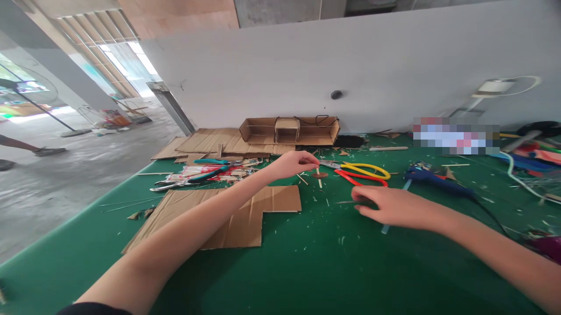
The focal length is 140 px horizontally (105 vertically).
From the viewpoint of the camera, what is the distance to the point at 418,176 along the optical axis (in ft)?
1.07

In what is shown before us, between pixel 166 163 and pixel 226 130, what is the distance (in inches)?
10.55

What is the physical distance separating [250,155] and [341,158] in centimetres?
29.9

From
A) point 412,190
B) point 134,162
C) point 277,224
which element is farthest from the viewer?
point 134,162

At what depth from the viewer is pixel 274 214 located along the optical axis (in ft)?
0.94

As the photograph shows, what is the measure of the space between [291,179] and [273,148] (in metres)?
0.16

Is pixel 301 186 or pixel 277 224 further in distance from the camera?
pixel 301 186

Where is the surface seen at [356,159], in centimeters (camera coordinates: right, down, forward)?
(24.4, 0.4, 43.3)

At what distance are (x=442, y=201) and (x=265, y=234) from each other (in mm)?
386

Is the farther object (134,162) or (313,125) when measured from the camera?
(134,162)

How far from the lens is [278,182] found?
375 mm

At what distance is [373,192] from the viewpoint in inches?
9.72

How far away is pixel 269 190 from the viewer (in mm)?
335

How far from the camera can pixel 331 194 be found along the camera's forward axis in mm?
319

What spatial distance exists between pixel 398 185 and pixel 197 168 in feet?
1.82

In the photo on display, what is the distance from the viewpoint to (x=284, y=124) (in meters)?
0.43

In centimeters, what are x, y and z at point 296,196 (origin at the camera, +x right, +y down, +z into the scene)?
(3.9, 11.7, 31.7)

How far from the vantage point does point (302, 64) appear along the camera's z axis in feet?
1.81

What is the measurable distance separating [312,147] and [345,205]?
10.89 inches

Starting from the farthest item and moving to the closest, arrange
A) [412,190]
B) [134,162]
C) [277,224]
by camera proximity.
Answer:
[134,162], [412,190], [277,224]

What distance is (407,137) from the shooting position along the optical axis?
528 mm

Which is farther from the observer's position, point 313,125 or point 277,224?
point 313,125

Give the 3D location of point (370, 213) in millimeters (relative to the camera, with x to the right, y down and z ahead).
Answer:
(155, 125, 235)
